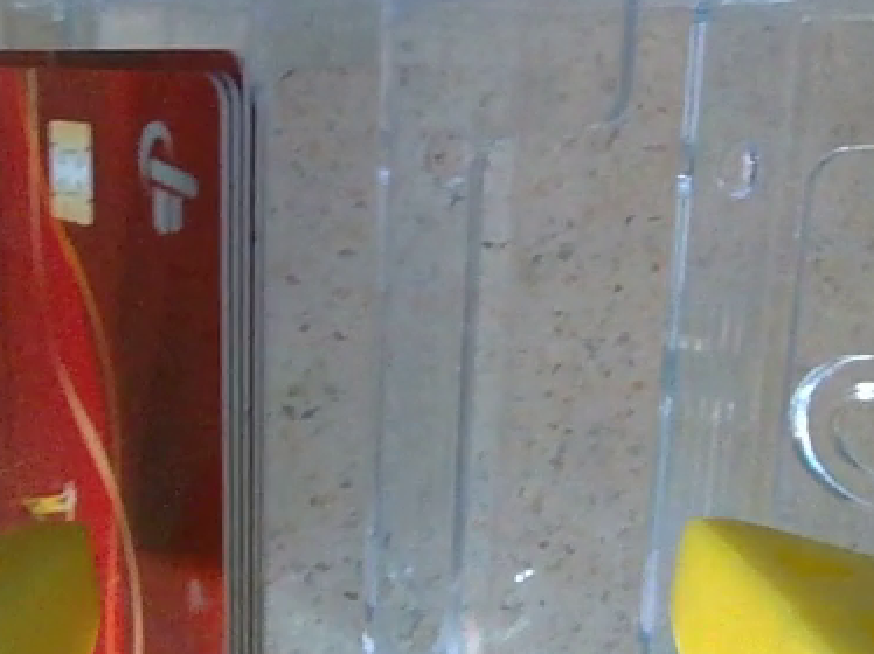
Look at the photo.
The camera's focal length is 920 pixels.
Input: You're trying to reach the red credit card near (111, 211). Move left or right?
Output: Going by the photo, left.
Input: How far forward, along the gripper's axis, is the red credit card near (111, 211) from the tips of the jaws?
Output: Approx. 18 mm.
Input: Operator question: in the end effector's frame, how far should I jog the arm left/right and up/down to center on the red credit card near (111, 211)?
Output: Move the gripper 28 mm left and 32 mm up.
